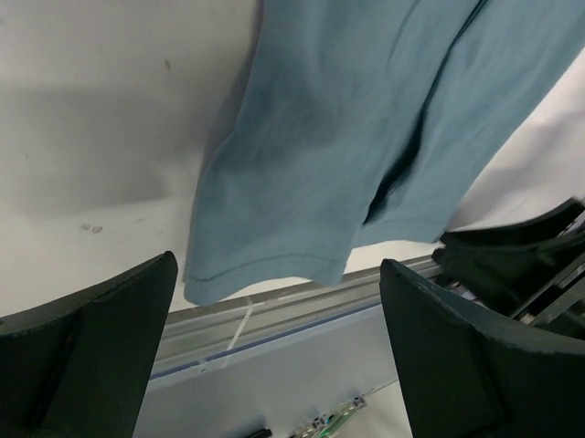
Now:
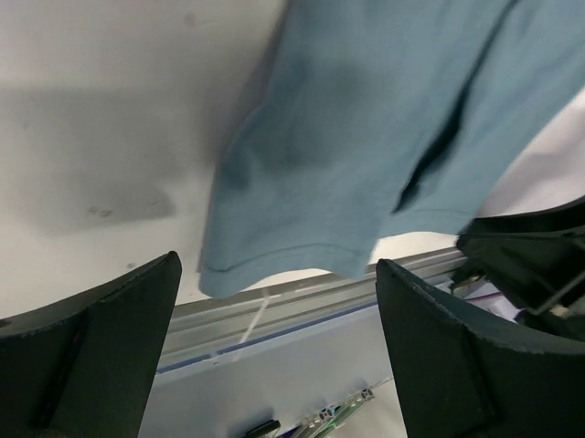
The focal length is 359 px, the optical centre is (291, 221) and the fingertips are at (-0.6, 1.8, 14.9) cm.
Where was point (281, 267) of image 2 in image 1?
[263, 276]
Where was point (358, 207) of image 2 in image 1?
[331, 219]
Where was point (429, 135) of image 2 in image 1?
[391, 154]
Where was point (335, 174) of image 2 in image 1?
[308, 189]
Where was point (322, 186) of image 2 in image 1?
[297, 199]
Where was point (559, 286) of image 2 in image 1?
[525, 297]
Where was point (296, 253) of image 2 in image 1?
[276, 262]
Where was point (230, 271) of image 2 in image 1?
[214, 281]
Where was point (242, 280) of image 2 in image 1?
[226, 289]
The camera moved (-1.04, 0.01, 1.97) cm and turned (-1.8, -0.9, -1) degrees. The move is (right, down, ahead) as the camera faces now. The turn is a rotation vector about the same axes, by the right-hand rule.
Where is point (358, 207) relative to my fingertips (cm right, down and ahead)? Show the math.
In image 1: (331, 219)
Lens distortion: small
With the camera's turn undone = (331, 219) rotated by (1.8, 0.9, 1) degrees = (337, 208)
Shift in x = 337 − 358 = -21 px
Pixels from centre = 337 − 291 = 46 px
Depth = (focal length × move right − pixels from centre × move ahead) / shift = (359 × (-1.04) − 46 × 1.97) / (-21) = (-373.36 − 90.62) / (-21) = -463.98 / (-21) = 22.1 cm
Right of the camera = (x − centre x) × depth / focal length = (358 − 291) × 22.1 / 359 = 4.1 cm
Down from the camera = (y − centre y) × depth / focal length = (207 − 221) × 22.1 / 359 = -0.9 cm
Offset = (right, down, depth) − fingertips = (4.1, -0.9, 22.1) − (-0.6, 1.8, 14.9) = (4.7, -2.7, 7.2) cm
Would the fingertips close on that exact spot? no
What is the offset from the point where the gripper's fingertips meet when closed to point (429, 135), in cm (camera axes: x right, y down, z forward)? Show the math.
In image 1: (391, 154)
Lens distortion: small
With the camera's turn undone = (391, 154) rotated by (1.8, 0.9, 1) degrees = (399, 144)
Shift in x = 399 − 429 = -30 px
Pixels from centre = 399 − 291 = 108 px
Depth = (focal length × move right − pixels from centre × move ahead) / shift = (359 × (-1.04) − 108 × 1.97) / (-30) = (-373.36 − 212.76) / (-30) = -586.12 / (-30) = 19.5 cm
Right of the camera = (x − centre x) × depth / focal length = (429 − 291) × 19.5 / 359 = 7.5 cm
Down from the camera = (y − centre y) × depth / focal length = (135 − 221) × 19.5 / 359 = -4.7 cm
Offset = (right, down, depth) − fingertips = (7.5, -4.7, 19.5) − (-0.6, 1.8, 14.9) = (8.1, -6.5, 4.6) cm
Would the fingertips close on that exact spot? no
